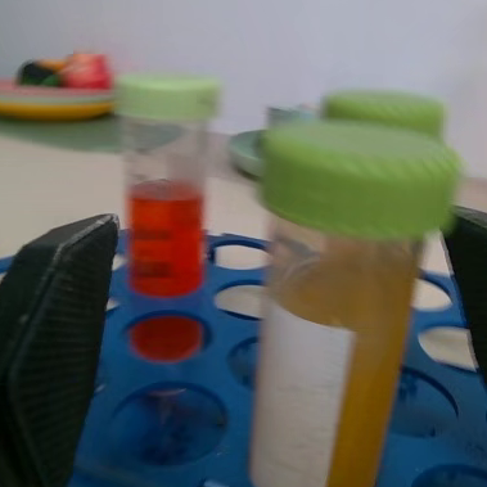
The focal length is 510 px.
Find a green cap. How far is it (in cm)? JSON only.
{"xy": [338, 177], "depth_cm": 7.7}
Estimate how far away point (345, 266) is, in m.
0.081
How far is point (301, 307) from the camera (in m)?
0.087
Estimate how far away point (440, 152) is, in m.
0.077
